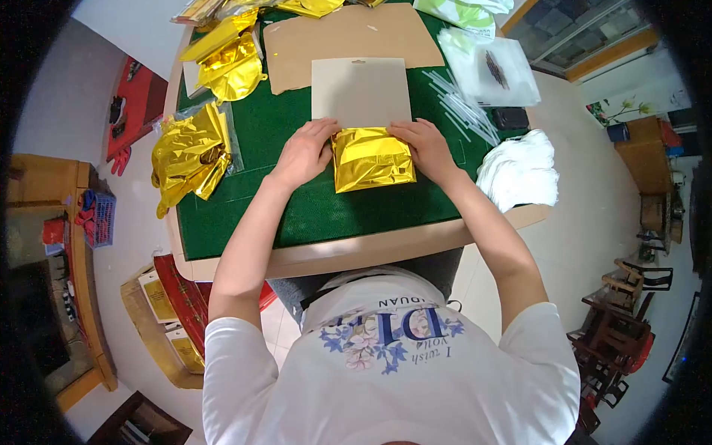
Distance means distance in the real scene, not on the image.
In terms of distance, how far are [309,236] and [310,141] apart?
171 millimetres

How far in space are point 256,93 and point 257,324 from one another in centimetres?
43.3

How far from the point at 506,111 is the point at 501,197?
220mm

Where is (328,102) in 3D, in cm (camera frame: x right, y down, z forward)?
(-5.4, -23.9, 41.0)

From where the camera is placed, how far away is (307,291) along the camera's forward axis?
531 mm

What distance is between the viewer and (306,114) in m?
0.402

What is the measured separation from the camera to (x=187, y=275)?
40.4 cm

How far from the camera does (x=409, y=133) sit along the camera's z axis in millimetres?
363

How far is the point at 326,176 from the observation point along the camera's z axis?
15.82 inches

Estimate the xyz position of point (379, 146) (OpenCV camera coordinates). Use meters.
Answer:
(0.040, -0.128, 0.372)

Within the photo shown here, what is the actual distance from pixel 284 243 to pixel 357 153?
0.693 ft

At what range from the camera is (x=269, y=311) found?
4.632 ft

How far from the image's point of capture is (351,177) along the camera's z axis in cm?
37.1

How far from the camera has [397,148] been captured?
365mm

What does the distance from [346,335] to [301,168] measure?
24.8 centimetres

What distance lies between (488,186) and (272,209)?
15.40 inches

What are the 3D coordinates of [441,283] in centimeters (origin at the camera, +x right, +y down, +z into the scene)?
(21.6, 15.5, 54.2)

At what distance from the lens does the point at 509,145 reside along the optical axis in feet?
1.281
